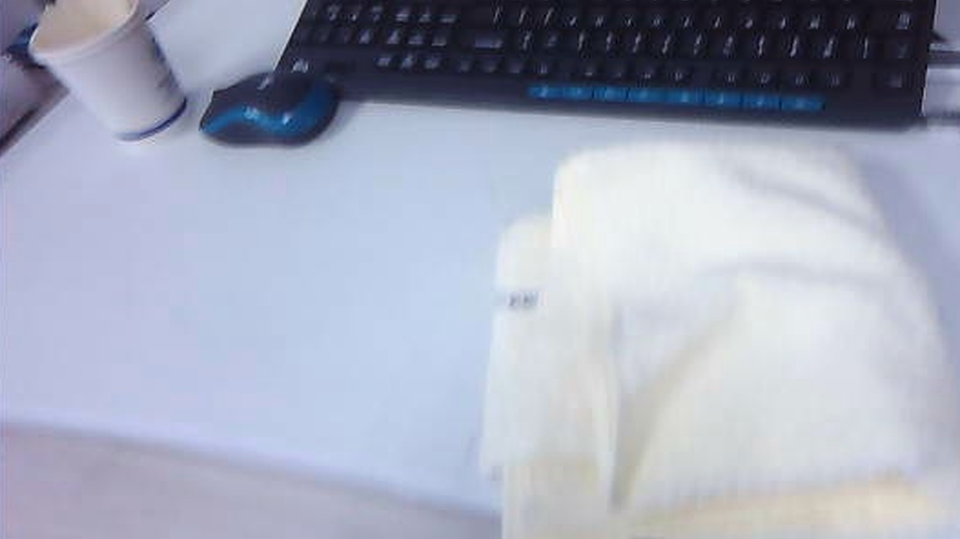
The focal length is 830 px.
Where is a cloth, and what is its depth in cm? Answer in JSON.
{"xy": [724, 345], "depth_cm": 32.9}
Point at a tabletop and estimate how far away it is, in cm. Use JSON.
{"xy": [270, 290], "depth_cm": 47.5}
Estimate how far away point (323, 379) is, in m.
0.422
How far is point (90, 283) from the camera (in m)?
0.516
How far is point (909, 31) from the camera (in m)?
0.454
